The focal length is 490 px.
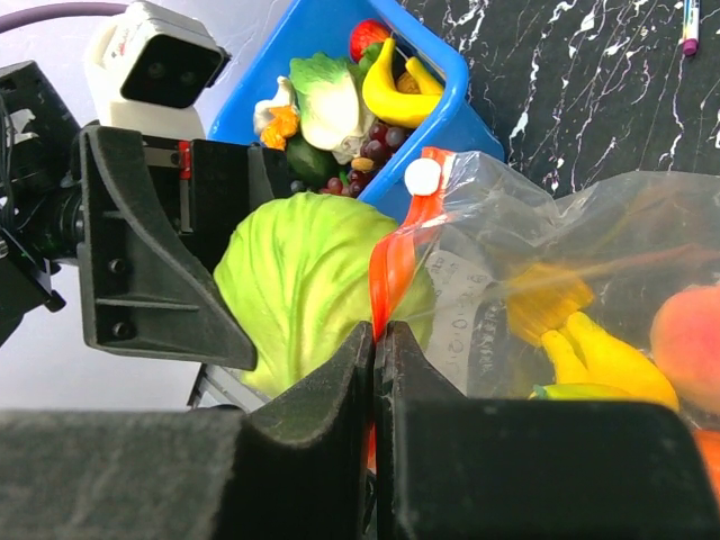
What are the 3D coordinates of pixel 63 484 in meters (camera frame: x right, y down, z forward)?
(-0.019, 0.014, 0.033)

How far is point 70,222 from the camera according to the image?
11.22 inches

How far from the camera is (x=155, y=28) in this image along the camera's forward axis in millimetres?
229

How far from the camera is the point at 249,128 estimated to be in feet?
2.304

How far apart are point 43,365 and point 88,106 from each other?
1.074 feet

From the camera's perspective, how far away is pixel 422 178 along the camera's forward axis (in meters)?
0.194

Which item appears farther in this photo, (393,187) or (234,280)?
(393,187)

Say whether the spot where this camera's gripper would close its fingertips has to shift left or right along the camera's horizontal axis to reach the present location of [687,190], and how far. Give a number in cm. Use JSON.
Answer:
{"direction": "right", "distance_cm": 22.8}

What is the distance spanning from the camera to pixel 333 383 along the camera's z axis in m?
0.096

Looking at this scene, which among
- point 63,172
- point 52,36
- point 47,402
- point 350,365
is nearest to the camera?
point 350,365

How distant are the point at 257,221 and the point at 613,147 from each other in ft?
1.021

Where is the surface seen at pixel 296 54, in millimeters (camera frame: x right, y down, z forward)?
(-83, -285, 656)

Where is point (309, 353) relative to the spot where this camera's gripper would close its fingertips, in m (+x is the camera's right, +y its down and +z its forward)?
(-0.024, 0.014, 0.041)

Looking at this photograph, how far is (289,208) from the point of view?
0.669 feet

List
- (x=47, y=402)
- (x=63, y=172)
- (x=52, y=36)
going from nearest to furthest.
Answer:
1. (x=63, y=172)
2. (x=52, y=36)
3. (x=47, y=402)

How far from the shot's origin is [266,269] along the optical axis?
19.6 centimetres

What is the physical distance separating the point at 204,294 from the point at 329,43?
0.539m

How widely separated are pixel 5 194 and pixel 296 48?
1.510 feet

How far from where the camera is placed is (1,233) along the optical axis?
28.1cm

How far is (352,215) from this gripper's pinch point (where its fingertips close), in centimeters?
6.4

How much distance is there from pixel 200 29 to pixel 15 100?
0.102 metres

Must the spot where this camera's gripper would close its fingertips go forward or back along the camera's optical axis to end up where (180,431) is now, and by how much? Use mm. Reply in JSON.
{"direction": "back", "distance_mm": 114}

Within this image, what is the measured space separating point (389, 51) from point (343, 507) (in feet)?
1.763

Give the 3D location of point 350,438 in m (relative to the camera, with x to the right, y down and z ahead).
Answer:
(-0.002, 0.031, 0.089)

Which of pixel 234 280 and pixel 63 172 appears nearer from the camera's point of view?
pixel 234 280

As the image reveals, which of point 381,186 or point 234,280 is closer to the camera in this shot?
point 234,280

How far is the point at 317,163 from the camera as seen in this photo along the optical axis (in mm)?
601
